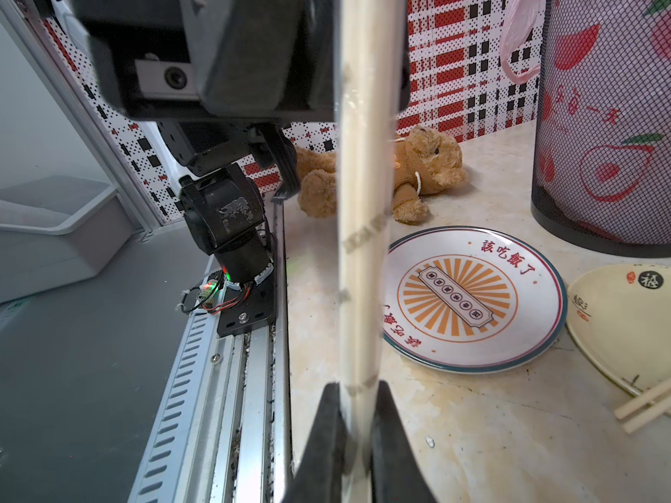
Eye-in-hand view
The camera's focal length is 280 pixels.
Depth to the orange sunburst at pixel (471, 300), please.
[A] 0.14 meters [B] 0.30 meters
[B]
Which is nearer to the camera, would you say: the spot at (383, 392) or the spot at (655, 299)?
[A] the spot at (655, 299) [B] the spot at (383, 392)
[B]
What's the depth of the spot at (446, 267) in this frame?
[A] 0.34 meters [B] 0.10 meters [C] 0.19 meters
[A]
Depth of the spot at (358, 293) from the viewer?
[A] 0.05 meters [B] 0.06 meters
[B]
